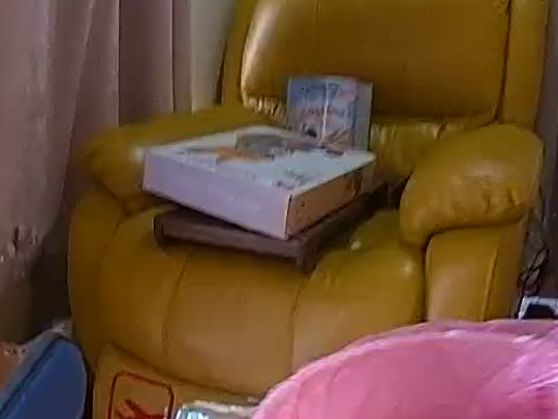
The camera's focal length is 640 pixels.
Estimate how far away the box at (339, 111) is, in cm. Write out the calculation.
True size ≈ 19.4 cm
Endpoints: (287, 110), (370, 113)
Size in the image = sqrt((370 - 287)^2 + (113 - 110)^2) = 83 px
Distance = focal length * true size / size in the image = 640 * 19.4 / 83 = 149.6 cm
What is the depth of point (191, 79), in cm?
164.5
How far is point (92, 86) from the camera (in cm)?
139.0
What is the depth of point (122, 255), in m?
1.130
